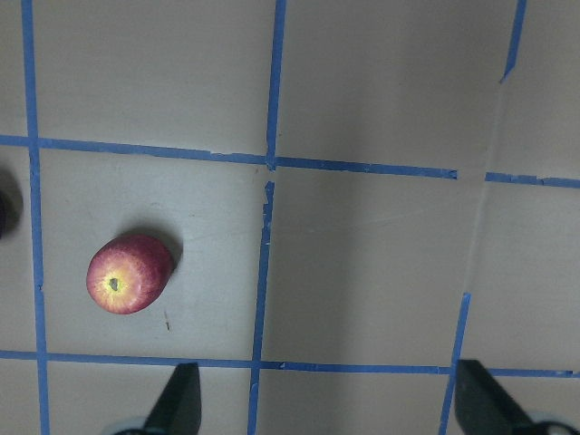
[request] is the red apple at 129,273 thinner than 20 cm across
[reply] yes
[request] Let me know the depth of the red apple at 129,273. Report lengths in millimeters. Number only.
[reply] 394
